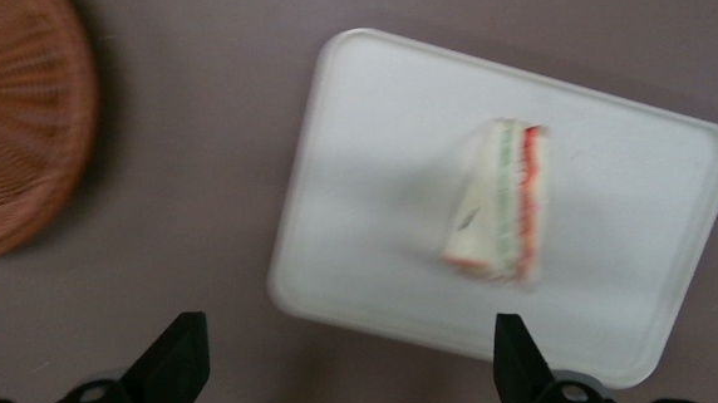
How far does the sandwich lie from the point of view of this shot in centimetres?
44.5 cm.

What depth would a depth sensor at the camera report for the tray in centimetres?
43.7 cm.

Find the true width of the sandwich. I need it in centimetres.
7.8 cm.

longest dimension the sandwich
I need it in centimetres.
14.6 cm.

